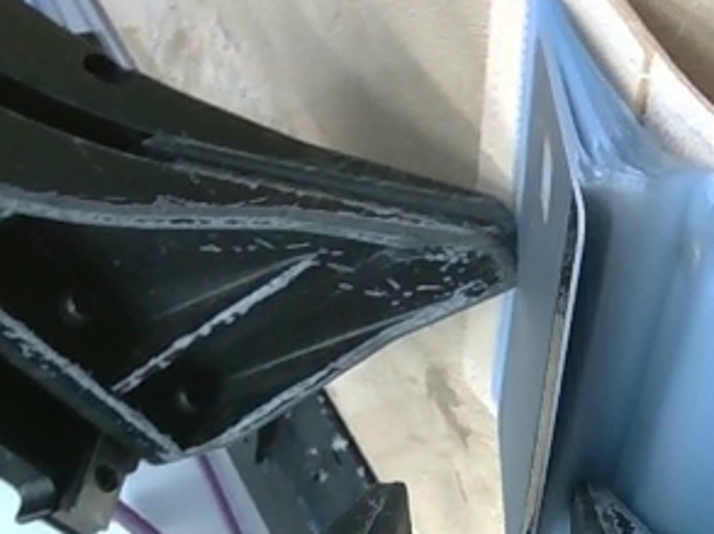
[INFO] depth to the surface at [695, 379]: 12.5 cm
[INFO] nearer of the surface at [598, 459] and the surface at [215, 42]: the surface at [598, 459]
[INFO] lens-to-surface at [261, 288] distance: 18.2 cm
[INFO] nearest pick (the black credit card at pixel [551, 323], the surface at [47, 220]): the black credit card at pixel [551, 323]
[INFO] distance from camera to the surface at [676, 262]: 12.5 cm
[INFO] line length the surface at [47, 220] to the black credit card at pixel [551, 323]: 9.2 cm
[INFO] distance from the surface at [215, 42] to the surface at [198, 257]: 15.6 cm
